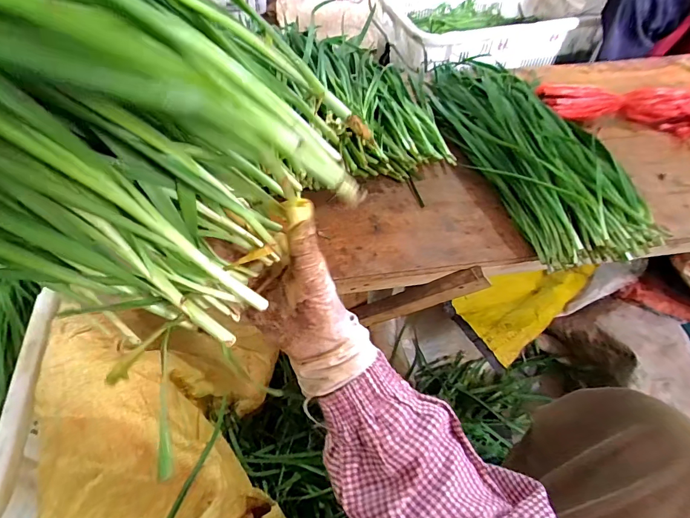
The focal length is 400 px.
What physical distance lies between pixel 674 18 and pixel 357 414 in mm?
1150

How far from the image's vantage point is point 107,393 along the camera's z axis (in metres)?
0.412

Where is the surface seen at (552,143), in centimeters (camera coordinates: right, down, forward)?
(27.4, -15.3, 52.2)

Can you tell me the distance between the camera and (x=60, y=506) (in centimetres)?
36.7

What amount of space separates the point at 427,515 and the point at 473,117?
1.764 feet

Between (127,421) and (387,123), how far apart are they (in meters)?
0.483

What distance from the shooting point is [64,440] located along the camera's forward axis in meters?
0.380

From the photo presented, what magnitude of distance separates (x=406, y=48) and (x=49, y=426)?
3.818 feet

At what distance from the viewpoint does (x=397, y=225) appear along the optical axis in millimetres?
525

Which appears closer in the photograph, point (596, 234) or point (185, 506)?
point (185, 506)

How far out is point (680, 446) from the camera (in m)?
0.356

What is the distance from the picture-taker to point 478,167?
56.6cm

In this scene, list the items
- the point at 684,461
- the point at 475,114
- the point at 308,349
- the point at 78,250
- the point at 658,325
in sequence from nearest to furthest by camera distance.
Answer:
the point at 78,250 < the point at 308,349 < the point at 684,461 < the point at 475,114 < the point at 658,325

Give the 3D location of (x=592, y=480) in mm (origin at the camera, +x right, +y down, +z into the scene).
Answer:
(237, 212, 378)

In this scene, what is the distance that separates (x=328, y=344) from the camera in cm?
27.6

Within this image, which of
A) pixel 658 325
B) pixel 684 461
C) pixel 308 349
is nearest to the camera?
pixel 308 349

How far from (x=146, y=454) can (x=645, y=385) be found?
816 millimetres

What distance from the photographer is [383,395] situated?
285 mm

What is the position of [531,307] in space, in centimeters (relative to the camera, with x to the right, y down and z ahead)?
(35.6, 9.2, 75.2)

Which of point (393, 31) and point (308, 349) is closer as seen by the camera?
point (308, 349)

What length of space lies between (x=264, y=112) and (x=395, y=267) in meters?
0.334

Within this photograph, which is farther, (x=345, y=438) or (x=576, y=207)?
(x=576, y=207)

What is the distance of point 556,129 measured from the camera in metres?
0.546
